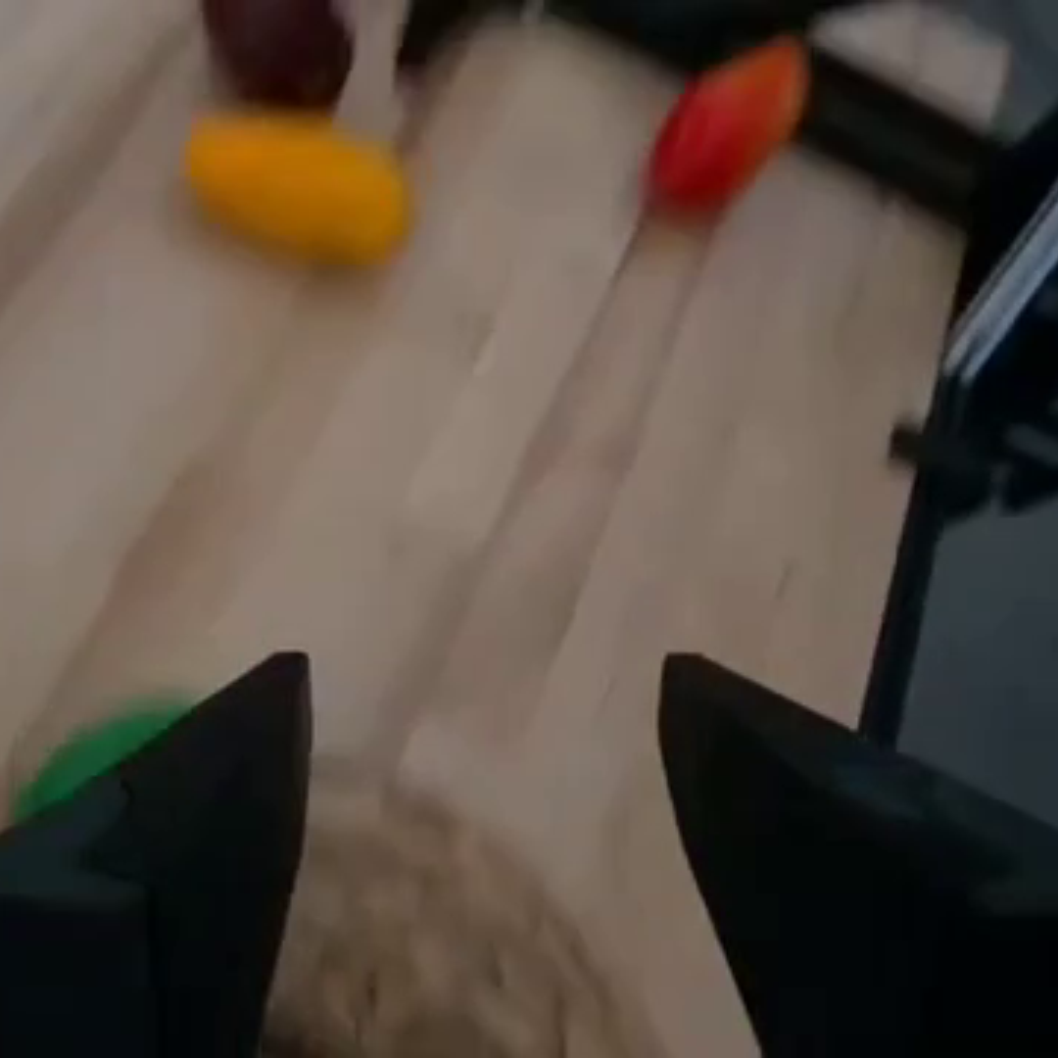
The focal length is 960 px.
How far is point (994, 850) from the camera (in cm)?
6.3
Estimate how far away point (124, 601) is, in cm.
40.2
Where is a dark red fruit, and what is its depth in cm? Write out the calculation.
Pixel: (268, 54)
Edge pixels: (213, 54), (351, 54)
Size in pixels = 351 - 213 = 138 px
Actual size: about 6.9 cm
Depth = focal length * actual size / size in pixels = 960 * 6.9 / 138 = 48.0 cm
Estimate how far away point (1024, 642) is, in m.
1.56
